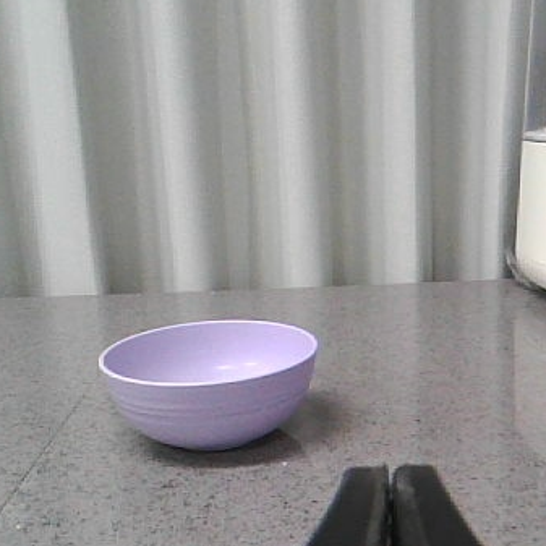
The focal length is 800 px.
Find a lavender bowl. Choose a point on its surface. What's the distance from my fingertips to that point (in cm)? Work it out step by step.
Where the fingertips would meet: pixel (393, 523), depth ≈ 12.0 cm
Lavender bowl: pixel (208, 389), depth ≈ 44.3 cm
Forward = object depth − fingertip depth = 44.3 − 12.0 = 32.3 cm
Right of the fingertips ≈ -10.2 cm
Down from the fingertips ≈ 0.7 cm
Distance = √(forward² + right² + down²) = √(32.3² + (-10.2)² + 0.7²) = 33.9 cm
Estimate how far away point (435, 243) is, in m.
0.96
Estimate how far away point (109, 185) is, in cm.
89.5
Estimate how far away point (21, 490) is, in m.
0.45
